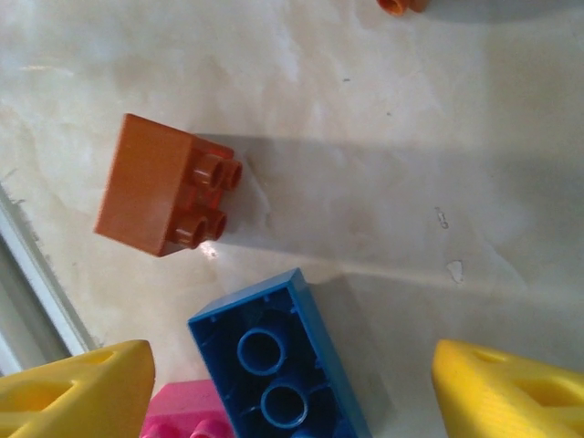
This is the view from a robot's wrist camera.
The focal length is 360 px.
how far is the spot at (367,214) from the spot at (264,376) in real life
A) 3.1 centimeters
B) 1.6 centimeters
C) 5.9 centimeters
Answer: C
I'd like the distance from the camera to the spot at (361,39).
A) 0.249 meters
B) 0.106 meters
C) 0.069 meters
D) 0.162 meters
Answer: B
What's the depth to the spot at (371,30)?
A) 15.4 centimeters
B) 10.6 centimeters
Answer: B
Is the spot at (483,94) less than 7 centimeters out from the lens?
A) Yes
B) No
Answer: B
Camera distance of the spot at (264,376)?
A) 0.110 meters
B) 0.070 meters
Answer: A
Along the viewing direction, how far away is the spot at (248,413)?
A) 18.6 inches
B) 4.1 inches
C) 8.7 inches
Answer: B
